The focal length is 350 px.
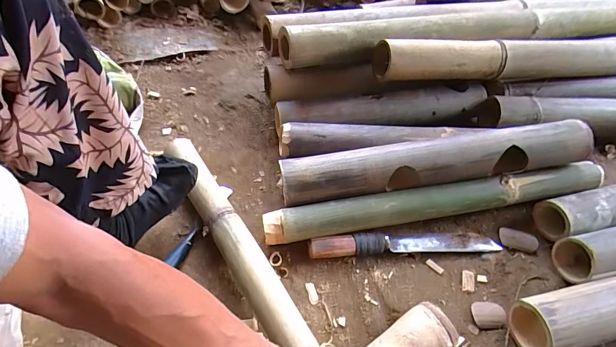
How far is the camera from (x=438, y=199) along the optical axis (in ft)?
2.08

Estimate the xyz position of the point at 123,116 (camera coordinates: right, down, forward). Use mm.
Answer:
(-229, -71, 440)

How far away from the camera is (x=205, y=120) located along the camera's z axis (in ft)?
2.58

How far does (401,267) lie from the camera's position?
0.62m

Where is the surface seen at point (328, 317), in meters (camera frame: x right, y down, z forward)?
(0.032, 0.224, 0.553)

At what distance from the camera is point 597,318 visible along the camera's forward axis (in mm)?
507

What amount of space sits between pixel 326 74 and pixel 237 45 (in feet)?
1.06

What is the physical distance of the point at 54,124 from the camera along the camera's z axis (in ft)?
1.17

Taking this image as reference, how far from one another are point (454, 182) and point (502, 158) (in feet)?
0.33

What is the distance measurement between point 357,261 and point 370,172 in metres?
0.16

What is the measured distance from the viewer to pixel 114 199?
0.48 meters

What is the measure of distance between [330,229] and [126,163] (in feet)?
1.08

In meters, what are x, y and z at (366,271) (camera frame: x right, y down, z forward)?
(0.100, 0.168, 0.605)

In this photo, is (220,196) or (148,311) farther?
(220,196)

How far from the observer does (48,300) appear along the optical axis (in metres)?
0.24

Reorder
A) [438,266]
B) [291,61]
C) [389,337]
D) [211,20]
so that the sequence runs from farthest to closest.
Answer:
[211,20], [291,61], [438,266], [389,337]

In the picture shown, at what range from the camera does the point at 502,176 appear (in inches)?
26.37

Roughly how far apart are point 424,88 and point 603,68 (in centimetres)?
44.7

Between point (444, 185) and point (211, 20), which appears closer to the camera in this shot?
point (444, 185)

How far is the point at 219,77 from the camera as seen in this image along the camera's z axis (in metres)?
0.85

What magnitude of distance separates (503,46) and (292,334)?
2.267ft

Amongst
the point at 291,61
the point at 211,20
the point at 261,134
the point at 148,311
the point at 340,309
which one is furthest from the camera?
the point at 211,20

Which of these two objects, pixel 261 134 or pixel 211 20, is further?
pixel 211 20
